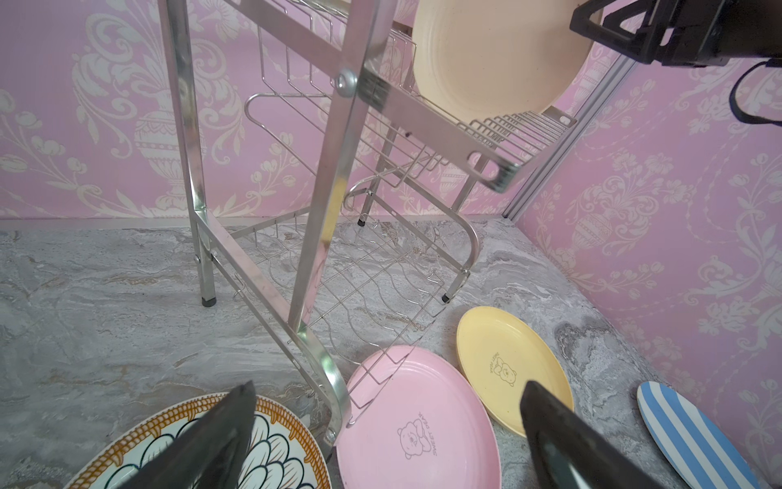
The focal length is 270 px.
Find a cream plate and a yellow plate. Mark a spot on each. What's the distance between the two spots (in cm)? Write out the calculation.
Cream plate: at (501, 53), depth: about 27.5 cm
Yellow plate: at (506, 357), depth: about 47.2 cm
Difference in the image plane: about 37.5 cm
Depth difference = 47.2 - 27.5 = 19.7 cm
Distance = sqrt(difference in the image plane^2 + depth difference^2) = sqrt(37.5^2 + 19.7^2) = 42.4 cm
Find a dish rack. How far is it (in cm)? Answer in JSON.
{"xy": [308, 270], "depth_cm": 17.4}
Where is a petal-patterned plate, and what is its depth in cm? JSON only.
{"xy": [283, 462], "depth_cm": 26.5}
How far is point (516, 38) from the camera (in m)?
0.268
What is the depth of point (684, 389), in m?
0.606
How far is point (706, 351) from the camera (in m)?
0.577
